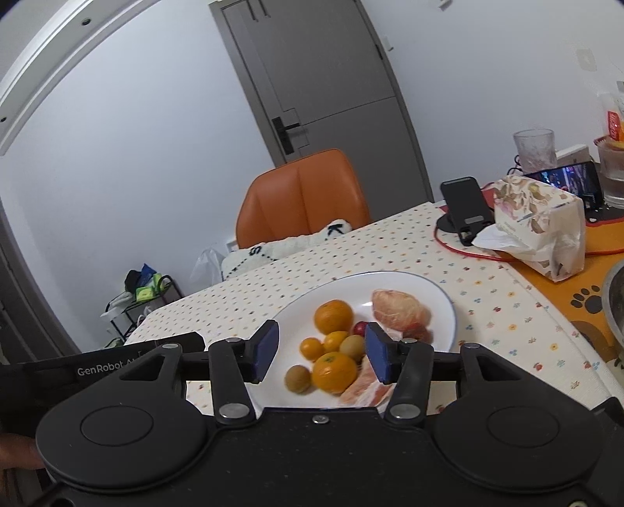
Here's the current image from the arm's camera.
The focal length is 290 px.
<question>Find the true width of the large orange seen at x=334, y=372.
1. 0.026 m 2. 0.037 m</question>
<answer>2</answer>
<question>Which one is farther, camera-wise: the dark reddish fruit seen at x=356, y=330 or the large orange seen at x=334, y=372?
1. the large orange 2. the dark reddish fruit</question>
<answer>2</answer>
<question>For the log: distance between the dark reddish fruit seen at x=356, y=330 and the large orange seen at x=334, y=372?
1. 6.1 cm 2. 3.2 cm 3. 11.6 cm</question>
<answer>1</answer>
